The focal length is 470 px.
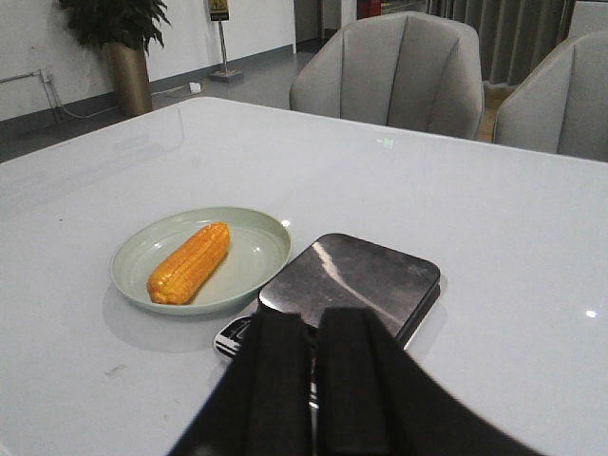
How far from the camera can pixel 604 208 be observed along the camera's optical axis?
621mm

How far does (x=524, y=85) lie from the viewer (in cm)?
99.2

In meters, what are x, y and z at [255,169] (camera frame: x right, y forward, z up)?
(-0.077, 0.781, 0.079)

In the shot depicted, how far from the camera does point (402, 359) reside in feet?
0.283

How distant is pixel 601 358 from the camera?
1.321ft

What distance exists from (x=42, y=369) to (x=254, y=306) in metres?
0.194

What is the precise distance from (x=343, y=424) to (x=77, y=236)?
24.48 inches

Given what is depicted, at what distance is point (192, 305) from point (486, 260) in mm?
326

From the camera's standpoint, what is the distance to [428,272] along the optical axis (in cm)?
45.4

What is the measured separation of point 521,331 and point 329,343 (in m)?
0.401

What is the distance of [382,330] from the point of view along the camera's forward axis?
99mm

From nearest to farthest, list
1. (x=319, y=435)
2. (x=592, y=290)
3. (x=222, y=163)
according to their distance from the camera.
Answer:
1. (x=319, y=435)
2. (x=592, y=290)
3. (x=222, y=163)

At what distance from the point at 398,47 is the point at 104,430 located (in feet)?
3.595

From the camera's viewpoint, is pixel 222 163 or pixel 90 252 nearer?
pixel 90 252

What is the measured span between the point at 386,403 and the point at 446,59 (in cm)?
113.9

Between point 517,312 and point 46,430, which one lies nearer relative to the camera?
point 46,430

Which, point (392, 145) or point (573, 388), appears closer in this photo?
point (573, 388)

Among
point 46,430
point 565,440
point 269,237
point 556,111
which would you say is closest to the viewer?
point 565,440

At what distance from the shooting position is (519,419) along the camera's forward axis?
356 millimetres

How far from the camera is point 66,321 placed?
47.4 cm

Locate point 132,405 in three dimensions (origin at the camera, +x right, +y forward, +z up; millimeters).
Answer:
(-137, 383, -153)

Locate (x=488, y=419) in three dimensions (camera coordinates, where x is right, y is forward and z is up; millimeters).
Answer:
(142, 357, -153)

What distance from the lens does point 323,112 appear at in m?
1.239
